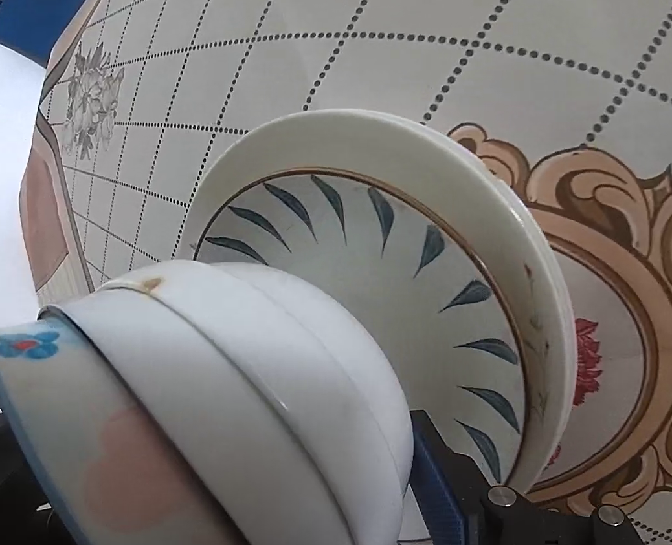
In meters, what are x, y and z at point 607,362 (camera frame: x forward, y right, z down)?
(0.132, 0.112, 0.033)

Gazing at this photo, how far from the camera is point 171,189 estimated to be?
27.6cm

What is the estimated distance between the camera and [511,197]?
0.365 feet

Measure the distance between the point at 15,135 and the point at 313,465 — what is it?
0.973 m

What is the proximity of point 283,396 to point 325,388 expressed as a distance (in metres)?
0.010

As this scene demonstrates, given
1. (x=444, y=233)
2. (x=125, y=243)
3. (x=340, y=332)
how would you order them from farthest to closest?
1. (x=125, y=243)
2. (x=444, y=233)
3. (x=340, y=332)

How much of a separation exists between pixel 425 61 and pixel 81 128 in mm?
389

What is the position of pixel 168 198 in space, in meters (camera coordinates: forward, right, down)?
(0.280, -0.125, -0.058)

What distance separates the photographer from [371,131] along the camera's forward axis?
12.6cm

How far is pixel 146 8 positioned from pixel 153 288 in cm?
30.0

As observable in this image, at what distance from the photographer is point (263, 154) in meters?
0.155

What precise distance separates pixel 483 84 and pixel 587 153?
48 millimetres

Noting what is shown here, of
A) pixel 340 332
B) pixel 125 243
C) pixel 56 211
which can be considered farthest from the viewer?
pixel 56 211

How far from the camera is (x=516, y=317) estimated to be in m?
0.112

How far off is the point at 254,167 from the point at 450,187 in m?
0.082

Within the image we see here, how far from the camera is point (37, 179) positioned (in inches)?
19.66

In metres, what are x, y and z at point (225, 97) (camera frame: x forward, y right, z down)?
(0.220, -0.064, -0.108)

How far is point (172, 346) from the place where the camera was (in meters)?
0.066

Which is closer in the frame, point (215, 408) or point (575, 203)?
point (215, 408)

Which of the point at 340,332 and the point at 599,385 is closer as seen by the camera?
the point at 340,332

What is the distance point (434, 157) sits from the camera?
11.6cm

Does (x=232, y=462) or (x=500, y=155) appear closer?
(x=232, y=462)

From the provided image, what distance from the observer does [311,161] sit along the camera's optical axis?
141 millimetres
